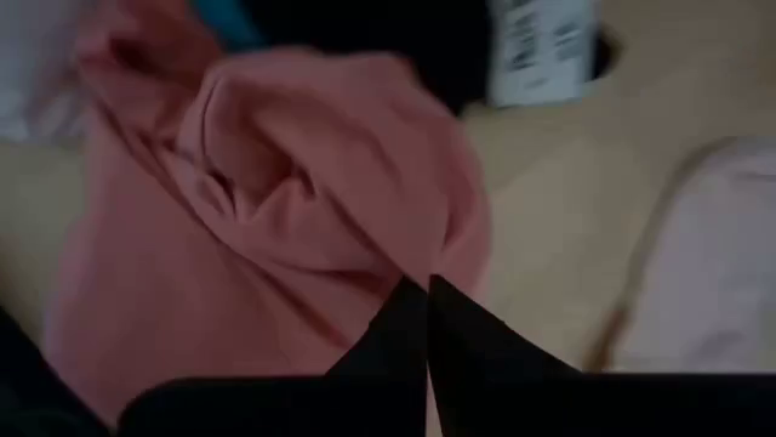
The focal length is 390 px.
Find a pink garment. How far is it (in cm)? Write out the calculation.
Pixel: (286, 189)
Opposite edges: (88, 204), (488, 252)
Apparent span = √((488 - 88)² + (252 - 204)²) = 403 px
Actual span ≈ 16.1 cm
Distance from the camera = focal length · actual span / apparent span = 390 · 16.1 / 403 = 15.6 cm
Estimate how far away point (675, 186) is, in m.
0.193
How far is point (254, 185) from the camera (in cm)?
15.4
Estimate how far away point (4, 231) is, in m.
0.144
